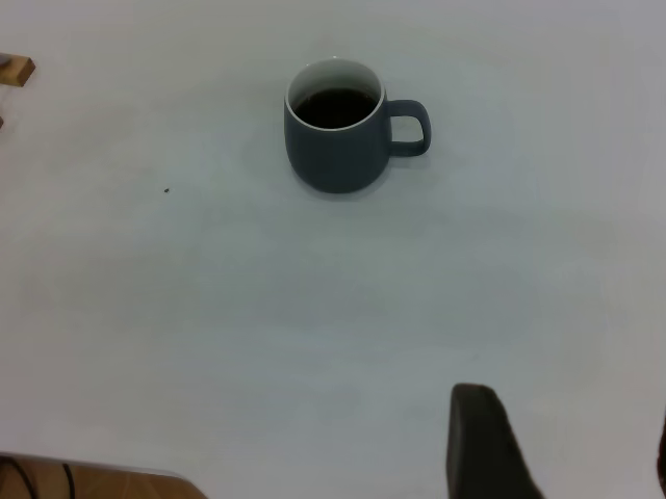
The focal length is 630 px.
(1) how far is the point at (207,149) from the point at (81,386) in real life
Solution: about 23.5 cm
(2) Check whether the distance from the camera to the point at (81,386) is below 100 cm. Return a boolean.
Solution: true
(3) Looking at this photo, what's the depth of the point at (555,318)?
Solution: about 49.1 cm
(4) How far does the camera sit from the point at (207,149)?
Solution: about 58.4 cm
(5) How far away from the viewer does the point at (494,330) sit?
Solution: about 48.8 cm
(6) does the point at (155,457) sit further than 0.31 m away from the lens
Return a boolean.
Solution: true
